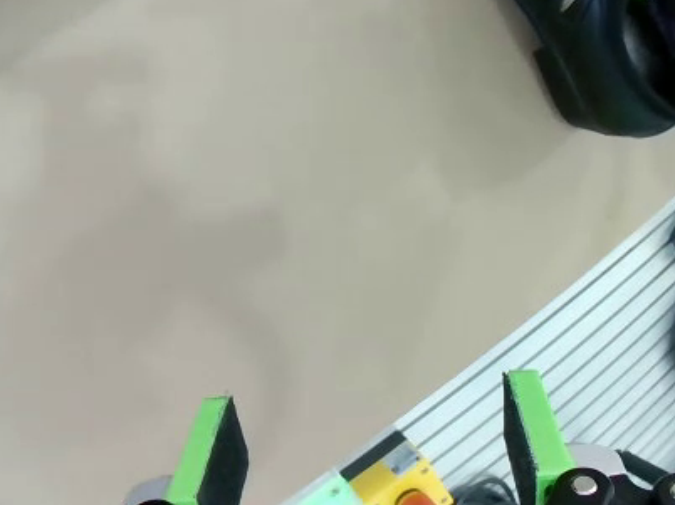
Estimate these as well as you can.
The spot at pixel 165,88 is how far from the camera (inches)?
12.4 inches.

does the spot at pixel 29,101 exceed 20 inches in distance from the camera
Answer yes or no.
No.

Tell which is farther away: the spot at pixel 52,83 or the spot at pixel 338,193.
The spot at pixel 338,193.

